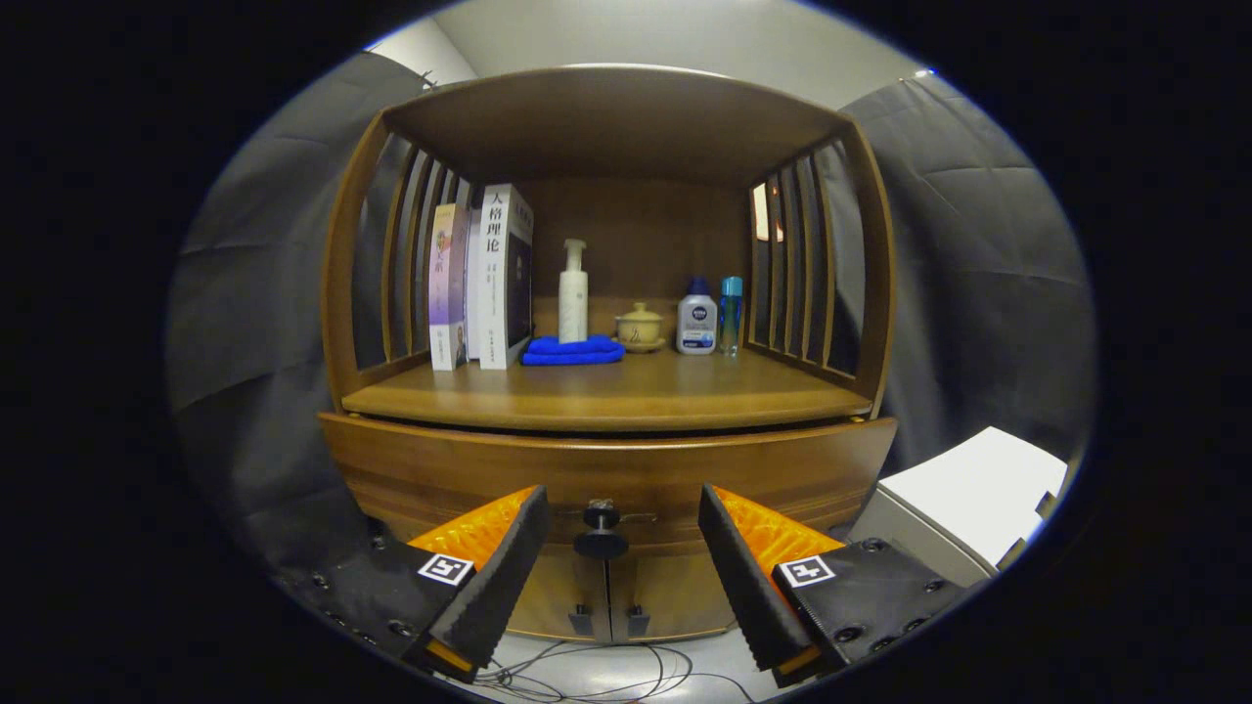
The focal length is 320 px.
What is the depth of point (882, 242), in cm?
22.0
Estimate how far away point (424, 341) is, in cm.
39.0
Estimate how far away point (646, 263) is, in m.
0.557
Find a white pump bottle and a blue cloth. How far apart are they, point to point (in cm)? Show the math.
White pump bottle: pixel (571, 294), depth ≈ 45.6 cm
Blue cloth: pixel (598, 343), depth ≈ 42.2 cm
Gap in the image plane ≈ 9.7 cm
Depth gap = 45.6 - 42.2 = 3.4 cm
Distance = sqrt(gap in the image plane^2 + depth gap^2) = sqrt(9.7^2 + 3.4^2) = 10.3 cm
